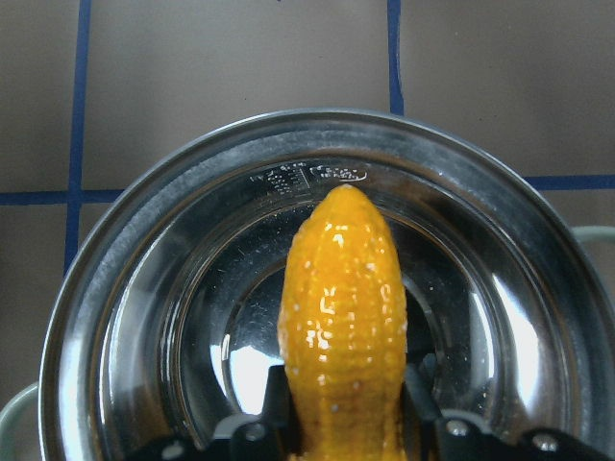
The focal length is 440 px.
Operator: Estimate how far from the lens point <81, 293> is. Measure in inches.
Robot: That's 7.7 in.
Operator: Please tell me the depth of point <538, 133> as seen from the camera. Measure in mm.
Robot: The camera is 311 mm from point <538, 133>.
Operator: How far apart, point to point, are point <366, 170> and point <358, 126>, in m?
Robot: I'd say 0.025 m.
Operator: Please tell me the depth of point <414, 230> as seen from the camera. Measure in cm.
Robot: Depth: 24.7 cm.
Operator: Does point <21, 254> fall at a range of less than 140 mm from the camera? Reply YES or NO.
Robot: NO
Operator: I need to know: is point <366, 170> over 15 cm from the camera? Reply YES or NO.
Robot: YES
